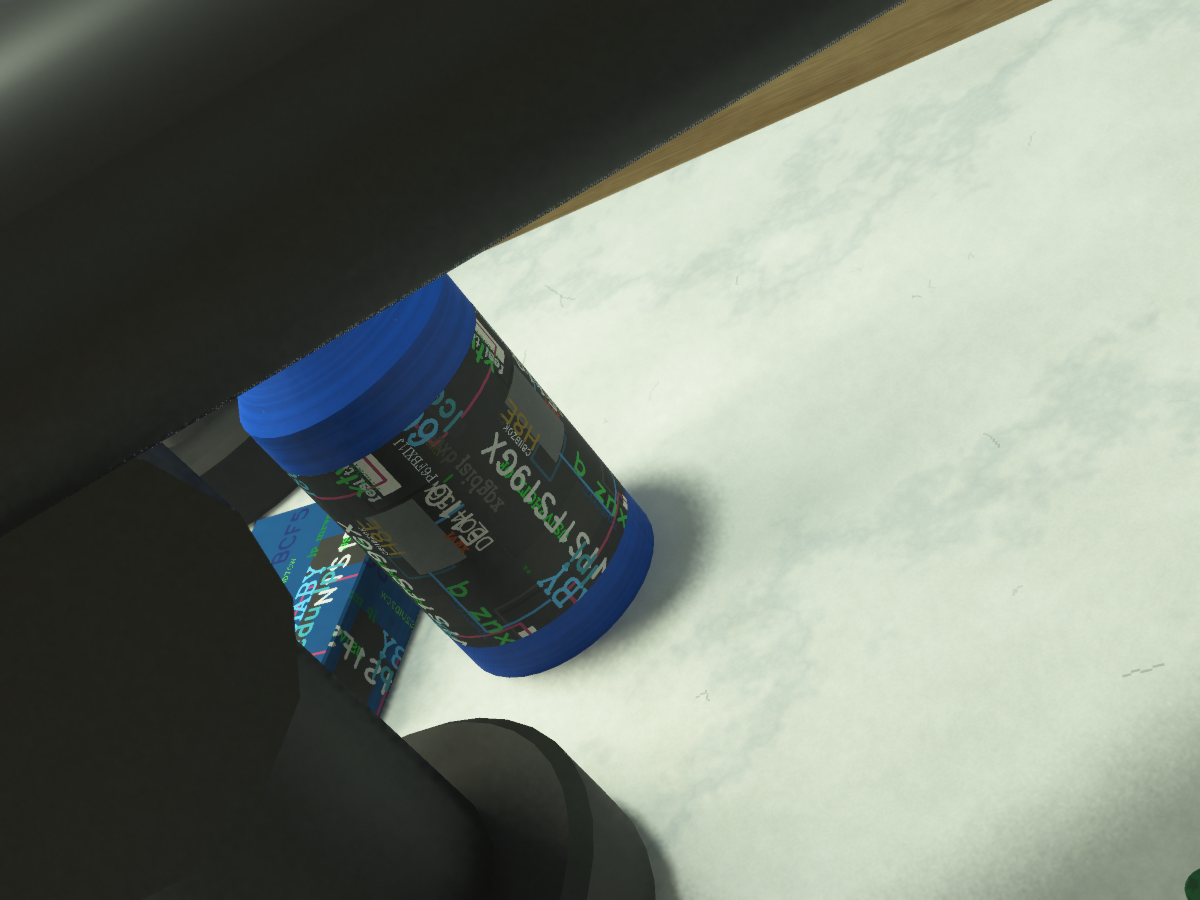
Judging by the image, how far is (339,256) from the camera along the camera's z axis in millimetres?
231

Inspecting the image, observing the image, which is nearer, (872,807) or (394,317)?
(872,807)

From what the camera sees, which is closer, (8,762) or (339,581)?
(8,762)

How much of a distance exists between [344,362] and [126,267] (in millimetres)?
189

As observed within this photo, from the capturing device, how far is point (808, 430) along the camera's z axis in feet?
1.57

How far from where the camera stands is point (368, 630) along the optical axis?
0.51m

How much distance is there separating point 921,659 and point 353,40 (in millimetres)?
232

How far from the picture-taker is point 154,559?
0.28m

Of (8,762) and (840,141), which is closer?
(8,762)

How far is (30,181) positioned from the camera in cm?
21.8

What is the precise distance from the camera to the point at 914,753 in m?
0.37

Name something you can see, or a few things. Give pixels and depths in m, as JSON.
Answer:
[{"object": "bottle", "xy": [459, 481], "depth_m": 0.430}]

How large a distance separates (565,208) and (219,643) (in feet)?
7.24

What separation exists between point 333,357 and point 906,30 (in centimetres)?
197.7

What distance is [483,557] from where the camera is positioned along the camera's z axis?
44.3 cm

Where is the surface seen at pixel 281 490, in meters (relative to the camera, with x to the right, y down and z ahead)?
(-0.123, 0.016, 0.630)

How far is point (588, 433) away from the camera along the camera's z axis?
544mm

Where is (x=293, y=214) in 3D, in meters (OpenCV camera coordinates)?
(-0.042, -0.032, 0.224)
